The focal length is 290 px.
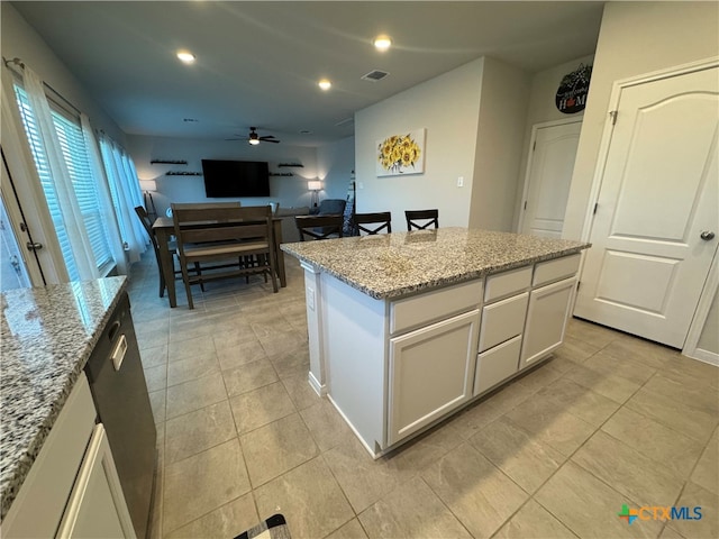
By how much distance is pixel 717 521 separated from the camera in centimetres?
108

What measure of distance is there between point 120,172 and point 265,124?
2.61m

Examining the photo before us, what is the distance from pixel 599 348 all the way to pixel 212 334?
3.08m

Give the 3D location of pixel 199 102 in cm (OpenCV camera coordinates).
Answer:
(-235, -245, 425)

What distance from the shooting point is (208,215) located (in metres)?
2.79

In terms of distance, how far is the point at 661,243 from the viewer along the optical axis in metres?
2.12

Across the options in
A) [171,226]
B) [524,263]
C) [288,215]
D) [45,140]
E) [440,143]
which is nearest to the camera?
[524,263]

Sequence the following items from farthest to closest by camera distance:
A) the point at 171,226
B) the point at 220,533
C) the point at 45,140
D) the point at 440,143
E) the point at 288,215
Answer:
the point at 288,215, the point at 440,143, the point at 171,226, the point at 45,140, the point at 220,533

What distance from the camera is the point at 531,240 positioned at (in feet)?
6.03

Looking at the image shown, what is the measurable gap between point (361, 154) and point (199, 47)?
2.75m

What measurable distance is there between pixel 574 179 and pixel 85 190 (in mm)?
4904

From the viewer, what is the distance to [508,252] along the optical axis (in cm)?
153

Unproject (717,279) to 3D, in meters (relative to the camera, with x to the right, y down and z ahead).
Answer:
(2.37, 0.06, 1.91)

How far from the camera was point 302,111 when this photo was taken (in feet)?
16.0

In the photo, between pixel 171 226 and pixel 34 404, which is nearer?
pixel 34 404

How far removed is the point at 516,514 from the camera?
1100mm

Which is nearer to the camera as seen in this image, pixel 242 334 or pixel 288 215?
pixel 242 334

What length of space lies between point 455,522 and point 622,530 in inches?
23.8

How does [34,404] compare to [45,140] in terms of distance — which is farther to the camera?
[45,140]

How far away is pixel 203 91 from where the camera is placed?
12.4ft

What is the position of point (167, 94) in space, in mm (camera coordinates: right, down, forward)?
(-2566, -2341, 3871)

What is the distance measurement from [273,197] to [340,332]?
8.06m

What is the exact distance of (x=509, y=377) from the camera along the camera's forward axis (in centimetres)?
172
